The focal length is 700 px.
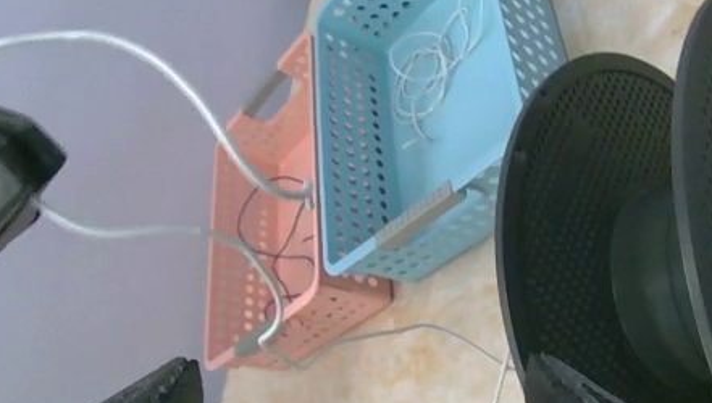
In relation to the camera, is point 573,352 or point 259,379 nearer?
point 573,352

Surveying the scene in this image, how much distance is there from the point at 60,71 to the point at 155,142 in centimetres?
12.9

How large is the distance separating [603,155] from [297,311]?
0.34m

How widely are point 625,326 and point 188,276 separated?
695 millimetres

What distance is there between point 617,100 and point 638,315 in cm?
9.1

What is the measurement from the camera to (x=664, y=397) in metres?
0.25

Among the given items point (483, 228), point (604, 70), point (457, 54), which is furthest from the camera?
point (457, 54)

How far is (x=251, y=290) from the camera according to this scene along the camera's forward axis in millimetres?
754

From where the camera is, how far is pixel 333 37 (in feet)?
2.28

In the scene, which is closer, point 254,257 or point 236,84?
point 254,257

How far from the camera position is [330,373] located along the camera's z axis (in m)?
0.65

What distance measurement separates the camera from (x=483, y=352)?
492mm

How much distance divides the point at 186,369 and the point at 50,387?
73.4 centimetres

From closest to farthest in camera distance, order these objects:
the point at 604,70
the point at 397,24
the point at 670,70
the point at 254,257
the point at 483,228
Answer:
the point at 604,70 → the point at 670,70 → the point at 483,228 → the point at 397,24 → the point at 254,257

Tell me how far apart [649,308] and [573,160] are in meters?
0.06

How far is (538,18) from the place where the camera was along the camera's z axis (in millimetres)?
508

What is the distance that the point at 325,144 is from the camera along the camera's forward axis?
2.009 ft

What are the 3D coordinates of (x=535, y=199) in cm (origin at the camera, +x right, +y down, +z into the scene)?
(6.2, -0.1, 23.9)

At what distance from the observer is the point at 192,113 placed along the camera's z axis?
89.6 centimetres

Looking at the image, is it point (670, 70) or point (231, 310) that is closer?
point (670, 70)

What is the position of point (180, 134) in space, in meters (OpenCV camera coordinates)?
(-0.217, -0.081, 0.886)

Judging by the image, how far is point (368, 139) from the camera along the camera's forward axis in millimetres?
647

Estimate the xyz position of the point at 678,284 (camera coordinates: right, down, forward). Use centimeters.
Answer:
(11.1, 2.8, 23.4)
